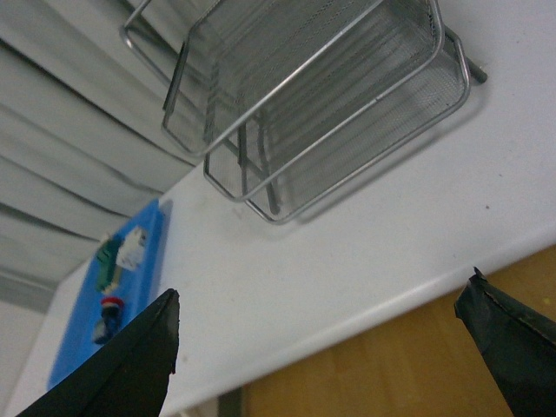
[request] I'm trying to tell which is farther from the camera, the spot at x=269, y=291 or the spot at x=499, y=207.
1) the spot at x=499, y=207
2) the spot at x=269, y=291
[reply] 2) the spot at x=269, y=291
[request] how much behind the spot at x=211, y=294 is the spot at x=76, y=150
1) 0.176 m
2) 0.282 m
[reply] 1) 0.176 m
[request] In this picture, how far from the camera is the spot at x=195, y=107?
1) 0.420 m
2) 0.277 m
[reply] 1) 0.420 m
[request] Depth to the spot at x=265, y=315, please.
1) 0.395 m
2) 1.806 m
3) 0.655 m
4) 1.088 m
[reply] 1) 0.395 m
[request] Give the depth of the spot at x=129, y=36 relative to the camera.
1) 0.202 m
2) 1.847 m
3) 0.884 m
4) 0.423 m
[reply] 4) 0.423 m
